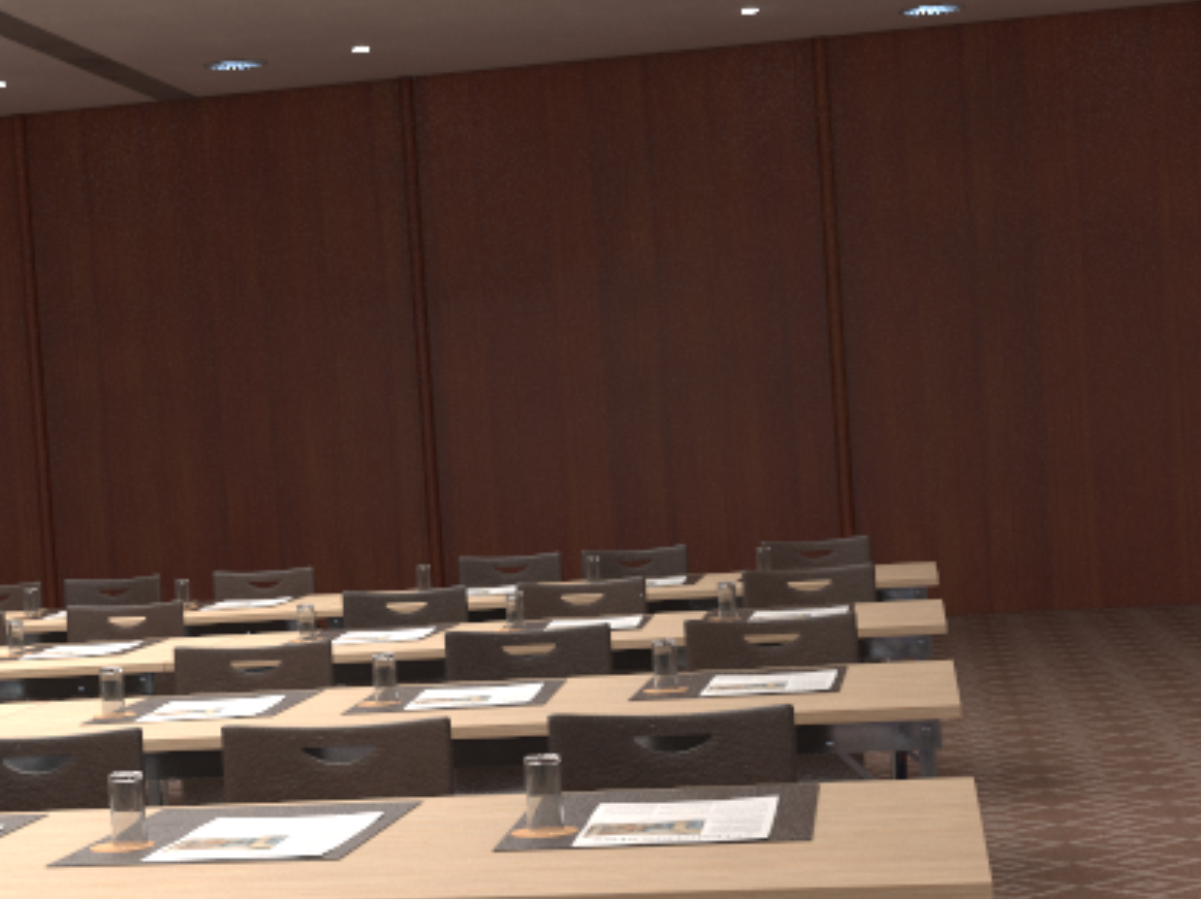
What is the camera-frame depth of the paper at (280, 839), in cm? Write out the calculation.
Edge pixels: (147, 857), (384, 813)
Actual size across the view ≈ 37.8 cm
Size in pixels = √((384 - 147)² + (857 - 813)²) = 241 px
Focal length ≈ 2580 px
Depth = focal length · actual size / size in pixels = 2580 · 37.8 / 241 = 404.7 cm
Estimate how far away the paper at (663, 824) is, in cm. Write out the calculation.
Edge pixels: (585, 824), (775, 818)
Actual size across the view ≈ 28.9 cm
Size in pixels = √((775 - 585)² + (824 - 818)²) = 190 px
Depth = focal length · actual size / size in pixels = 2580 · 28.9 / 190 = 392.4 cm
